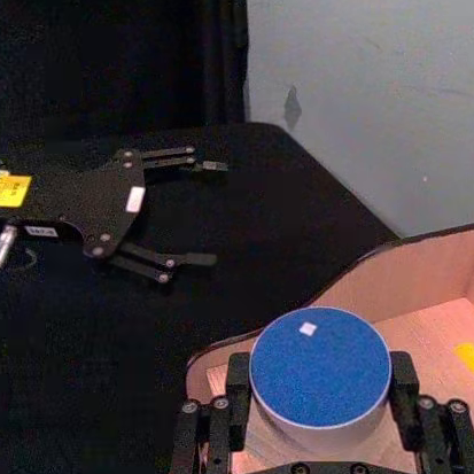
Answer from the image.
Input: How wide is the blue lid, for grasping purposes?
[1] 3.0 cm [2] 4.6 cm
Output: [2] 4.6 cm
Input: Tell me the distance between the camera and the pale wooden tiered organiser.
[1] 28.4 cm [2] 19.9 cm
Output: [1] 28.4 cm
